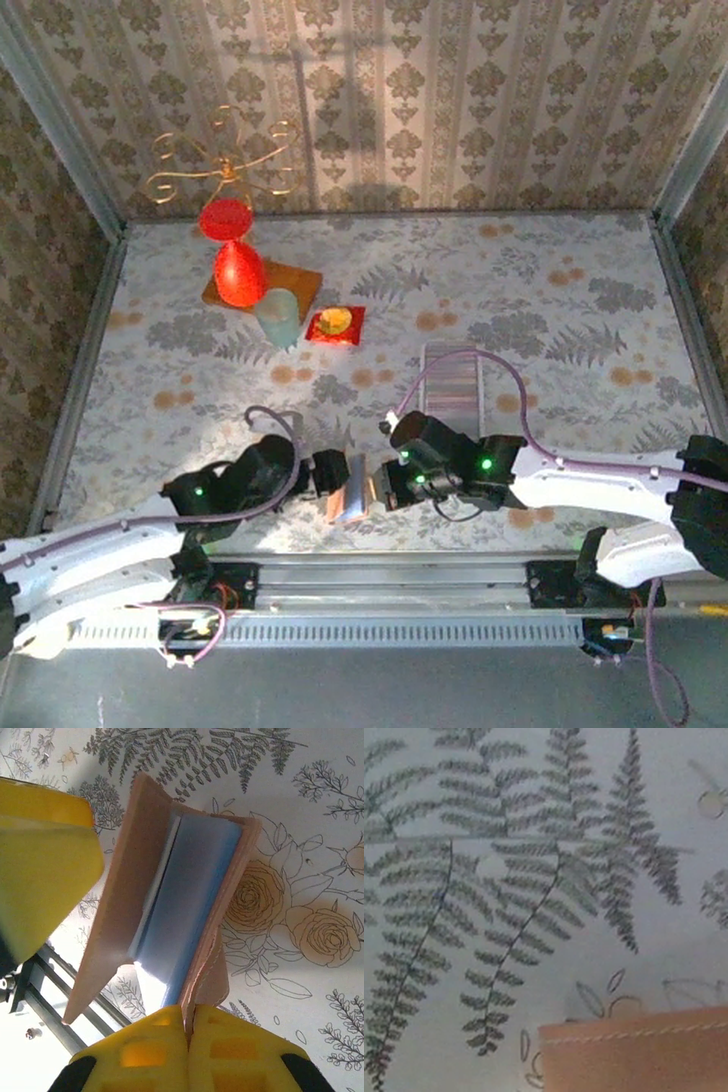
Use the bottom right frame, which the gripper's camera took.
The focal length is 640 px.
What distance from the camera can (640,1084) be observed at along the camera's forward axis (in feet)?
0.344

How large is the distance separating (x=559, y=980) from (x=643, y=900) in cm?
3.2

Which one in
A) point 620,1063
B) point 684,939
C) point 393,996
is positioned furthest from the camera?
point 684,939

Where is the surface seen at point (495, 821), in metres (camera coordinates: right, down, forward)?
(-0.011, -0.020, 0.157)

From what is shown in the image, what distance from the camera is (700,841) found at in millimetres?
177

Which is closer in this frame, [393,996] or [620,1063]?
[620,1063]

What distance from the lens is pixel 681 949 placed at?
0.168 m

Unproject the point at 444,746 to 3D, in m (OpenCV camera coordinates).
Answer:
(-0.022, -0.037, 0.156)

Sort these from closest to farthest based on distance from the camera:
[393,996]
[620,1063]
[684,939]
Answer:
[620,1063]
[393,996]
[684,939]

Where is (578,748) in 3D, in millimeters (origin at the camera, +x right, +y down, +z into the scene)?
(9, -41, 168)

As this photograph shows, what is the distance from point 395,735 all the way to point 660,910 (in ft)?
0.245

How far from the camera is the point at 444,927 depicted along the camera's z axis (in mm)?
148

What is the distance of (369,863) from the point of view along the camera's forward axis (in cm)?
14.5

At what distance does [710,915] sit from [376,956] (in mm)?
86

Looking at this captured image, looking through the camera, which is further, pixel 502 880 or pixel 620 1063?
pixel 502 880

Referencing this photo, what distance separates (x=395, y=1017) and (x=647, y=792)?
0.282ft

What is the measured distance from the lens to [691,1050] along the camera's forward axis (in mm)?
102

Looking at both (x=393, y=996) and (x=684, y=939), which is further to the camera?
(x=684, y=939)

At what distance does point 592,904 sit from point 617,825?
0.023 meters

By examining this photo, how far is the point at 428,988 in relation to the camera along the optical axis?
0.144m

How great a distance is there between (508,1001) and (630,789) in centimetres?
6.6

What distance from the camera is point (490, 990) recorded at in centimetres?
14.8

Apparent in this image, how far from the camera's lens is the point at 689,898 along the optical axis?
17.2 cm
